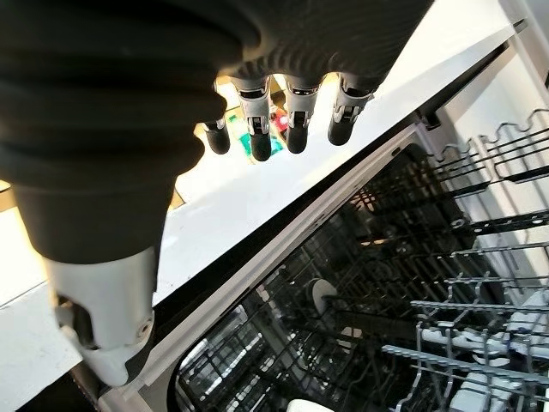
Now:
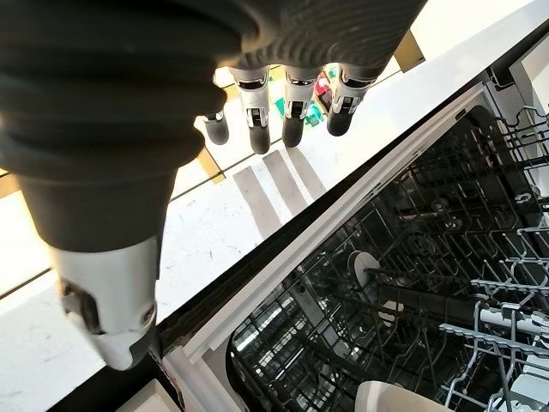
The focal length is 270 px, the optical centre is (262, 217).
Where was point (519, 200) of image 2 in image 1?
[455, 225]
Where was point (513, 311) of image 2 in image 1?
[447, 328]
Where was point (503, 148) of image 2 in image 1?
[436, 180]
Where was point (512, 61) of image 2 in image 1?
[438, 105]
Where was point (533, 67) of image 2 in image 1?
[455, 112]
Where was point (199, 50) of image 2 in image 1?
on the gripper
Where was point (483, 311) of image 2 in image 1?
[424, 330]
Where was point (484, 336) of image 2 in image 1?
[425, 355]
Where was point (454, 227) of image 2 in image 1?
[404, 251]
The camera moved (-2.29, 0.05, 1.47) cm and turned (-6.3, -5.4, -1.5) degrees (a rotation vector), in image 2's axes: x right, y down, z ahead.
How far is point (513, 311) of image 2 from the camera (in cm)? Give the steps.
Match in image 1: (447, 328)
Lens distortion: small
Without the rotation = (447, 328) rotated by (6.3, 5.4, 1.5) degrees = (476, 306)
Disparity in x = 476 − 513 = -37 px
Pixels from centre = 476 − 262 = 214 px
Depth = (focal length × move right − pixels from centre × move ahead) ÷ disparity = (270 × (-2.29) − 214 × 1.47) ÷ (-37) = (-618.3 − 314.58) ÷ (-37) = -932.88 ÷ (-37) = 25.2 cm
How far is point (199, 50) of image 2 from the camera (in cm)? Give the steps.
Match in image 1: it moves with the camera, so can't triangulate
Depth ≈ 5.3 cm
